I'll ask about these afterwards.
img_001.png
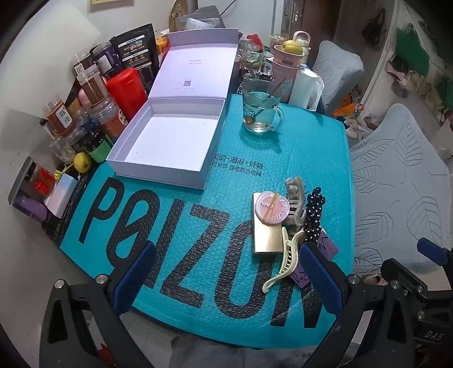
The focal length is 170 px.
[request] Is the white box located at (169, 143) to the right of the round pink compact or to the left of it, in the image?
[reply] left
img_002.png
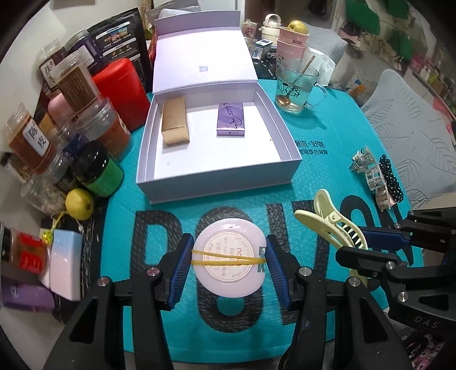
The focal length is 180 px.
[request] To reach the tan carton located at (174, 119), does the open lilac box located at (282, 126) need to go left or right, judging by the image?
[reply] left
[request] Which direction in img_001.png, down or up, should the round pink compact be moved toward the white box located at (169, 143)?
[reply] up
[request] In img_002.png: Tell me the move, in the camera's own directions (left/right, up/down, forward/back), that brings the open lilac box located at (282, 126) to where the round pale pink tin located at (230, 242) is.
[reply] left: 3.4 inches; down: 5.5 inches; back: 5.6 inches
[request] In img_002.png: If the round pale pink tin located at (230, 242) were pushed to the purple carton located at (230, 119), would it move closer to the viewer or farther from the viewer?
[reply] farther
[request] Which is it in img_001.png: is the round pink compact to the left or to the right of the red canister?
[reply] right
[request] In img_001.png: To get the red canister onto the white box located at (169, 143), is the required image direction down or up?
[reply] down
